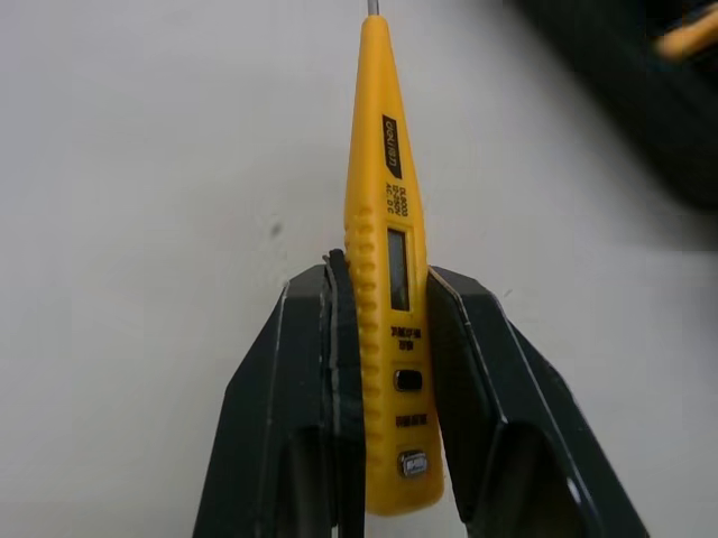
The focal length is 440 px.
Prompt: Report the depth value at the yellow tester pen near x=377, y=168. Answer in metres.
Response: It's about 0.096 metres away.

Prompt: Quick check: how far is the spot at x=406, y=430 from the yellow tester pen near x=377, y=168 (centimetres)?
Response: About 5.4 centimetres.

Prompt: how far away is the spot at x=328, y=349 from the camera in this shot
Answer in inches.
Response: Estimated at 2.6 inches.

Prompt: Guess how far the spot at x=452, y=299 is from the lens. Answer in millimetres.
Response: 74 millimetres, roughly.

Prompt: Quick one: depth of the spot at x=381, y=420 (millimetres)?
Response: 76 millimetres, roughly.

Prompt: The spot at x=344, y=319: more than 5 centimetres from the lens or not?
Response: yes

